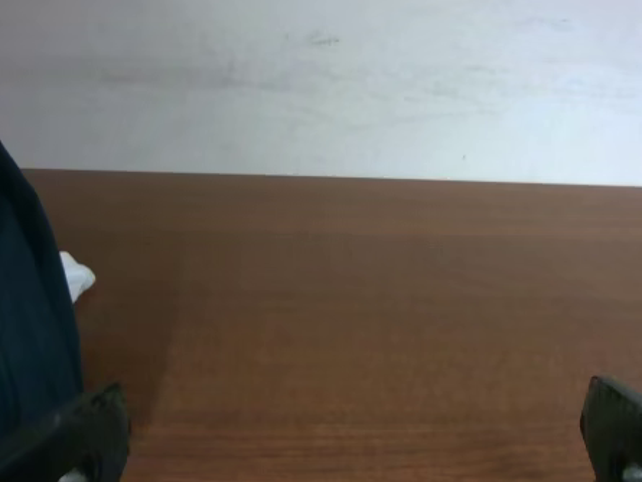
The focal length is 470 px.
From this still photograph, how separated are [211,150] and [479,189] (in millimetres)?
350

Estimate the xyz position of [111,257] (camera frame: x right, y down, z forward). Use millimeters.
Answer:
(-198, 16, 463)

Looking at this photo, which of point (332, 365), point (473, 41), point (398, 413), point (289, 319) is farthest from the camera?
point (473, 41)

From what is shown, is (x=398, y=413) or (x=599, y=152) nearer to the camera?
(x=398, y=413)

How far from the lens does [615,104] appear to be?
546 millimetres

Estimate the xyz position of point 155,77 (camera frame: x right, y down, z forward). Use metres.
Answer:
(-0.197, -0.196, 0.575)

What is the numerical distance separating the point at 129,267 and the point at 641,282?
479 mm

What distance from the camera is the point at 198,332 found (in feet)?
1.211

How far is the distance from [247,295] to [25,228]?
16.8 cm

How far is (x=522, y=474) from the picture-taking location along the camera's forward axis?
25.8 centimetres

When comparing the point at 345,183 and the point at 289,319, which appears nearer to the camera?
the point at 289,319

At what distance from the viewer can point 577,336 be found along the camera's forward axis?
0.355 meters

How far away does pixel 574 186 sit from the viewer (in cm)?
59.9

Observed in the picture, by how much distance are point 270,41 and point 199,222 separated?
22.4cm

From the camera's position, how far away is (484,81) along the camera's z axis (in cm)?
54.6

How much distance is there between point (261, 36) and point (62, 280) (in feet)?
1.184

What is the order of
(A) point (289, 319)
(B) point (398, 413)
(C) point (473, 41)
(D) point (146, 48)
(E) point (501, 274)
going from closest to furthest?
(B) point (398, 413) < (A) point (289, 319) < (E) point (501, 274) < (C) point (473, 41) < (D) point (146, 48)

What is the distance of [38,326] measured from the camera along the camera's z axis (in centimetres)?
27.0

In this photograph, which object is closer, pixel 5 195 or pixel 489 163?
pixel 5 195

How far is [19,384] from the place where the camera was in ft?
0.808

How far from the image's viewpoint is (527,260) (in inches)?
17.70

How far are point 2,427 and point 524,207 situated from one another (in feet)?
1.718

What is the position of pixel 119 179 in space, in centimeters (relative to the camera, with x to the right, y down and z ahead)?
(-25.8, -7.9, 62.4)
